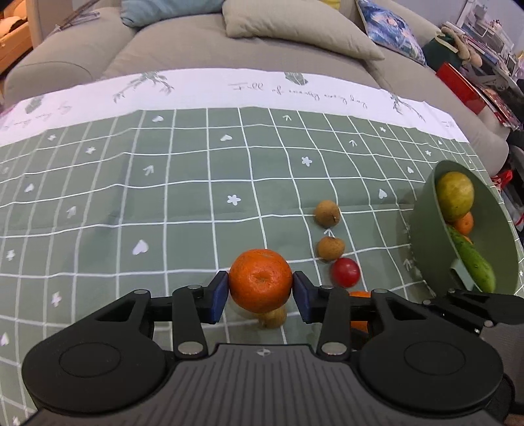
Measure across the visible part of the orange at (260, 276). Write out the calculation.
Real size ≈ 3.9 cm
Edges: (260, 249), (260, 313)
Apparent size = 313 − 249 = 64 px
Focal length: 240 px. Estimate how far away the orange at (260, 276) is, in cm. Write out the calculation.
Depth = focal length × real size ÷ apparent size = 240 × 3.9 ÷ 64 = 14.6 cm
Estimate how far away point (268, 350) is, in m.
0.060
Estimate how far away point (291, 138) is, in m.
0.321
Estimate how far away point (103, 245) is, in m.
0.199
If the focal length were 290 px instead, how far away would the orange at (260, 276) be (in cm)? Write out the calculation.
Depth = focal length × real size ÷ apparent size = 290 × 3.9 ÷ 64 = 17.7 cm
